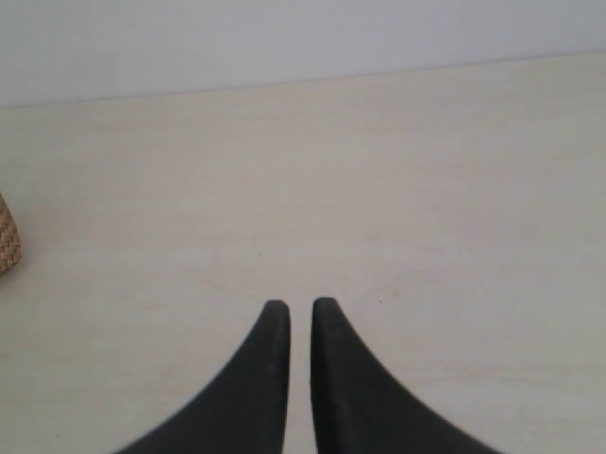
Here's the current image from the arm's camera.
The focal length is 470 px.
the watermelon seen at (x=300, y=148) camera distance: Not found.
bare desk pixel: (x=379, y=170)
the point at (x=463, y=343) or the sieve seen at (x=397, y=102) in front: No sieve in this image.
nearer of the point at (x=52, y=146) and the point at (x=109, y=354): The point at (x=109, y=354).
